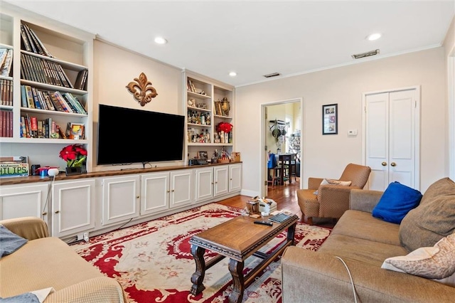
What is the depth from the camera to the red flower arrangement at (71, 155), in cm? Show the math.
Edge pixels: (59, 155), (87, 155)
Physical span parallel to the image plane: about 35.7 cm
Apparent span = 87 - 59 = 28 px
Focal length: about 220 px
Depth = focal length * physical span / apparent span = 220 * 35.7 / 28 = 280.5 cm
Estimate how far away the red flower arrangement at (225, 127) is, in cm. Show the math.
Edge pixels: (216, 126), (232, 128)
Physical span parallel to the image plane: about 39.2 cm
Apparent span = sqrt((232 - 216)^2 + (128 - 126)^2) = 16 px
Depth = focal length * physical span / apparent span = 220 * 39.2 / 16 = 539.0 cm
